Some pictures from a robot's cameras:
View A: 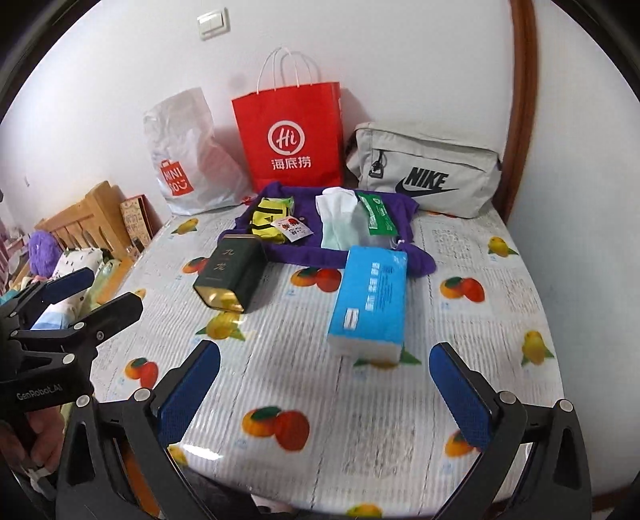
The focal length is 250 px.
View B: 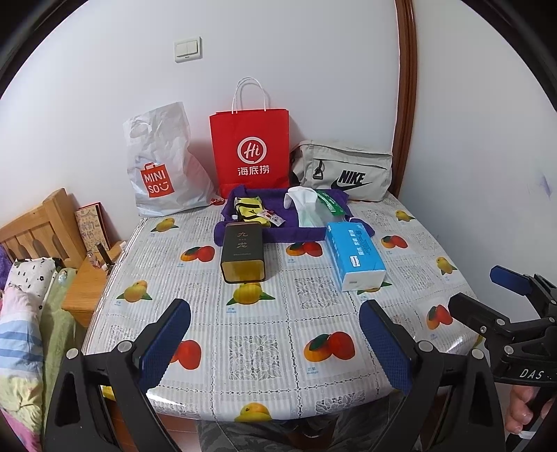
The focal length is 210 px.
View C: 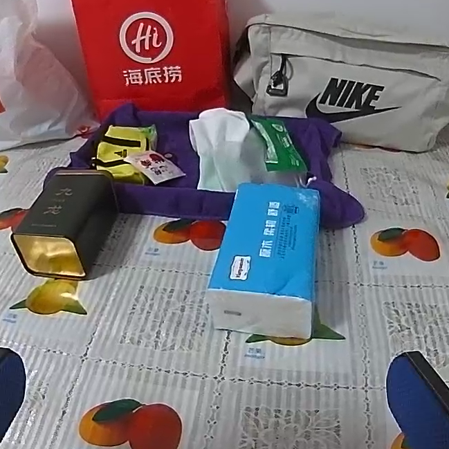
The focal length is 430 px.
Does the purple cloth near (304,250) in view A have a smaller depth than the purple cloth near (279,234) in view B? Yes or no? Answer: Yes.
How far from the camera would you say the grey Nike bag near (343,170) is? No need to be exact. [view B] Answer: 0.62 meters.
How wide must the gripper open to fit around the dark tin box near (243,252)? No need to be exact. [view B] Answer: 0.08 meters.
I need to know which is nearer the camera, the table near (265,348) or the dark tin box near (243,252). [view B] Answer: The table.
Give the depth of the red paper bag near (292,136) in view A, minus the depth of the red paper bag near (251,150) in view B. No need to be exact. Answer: -0.10 meters.
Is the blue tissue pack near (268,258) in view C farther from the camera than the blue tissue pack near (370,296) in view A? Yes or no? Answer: Yes.
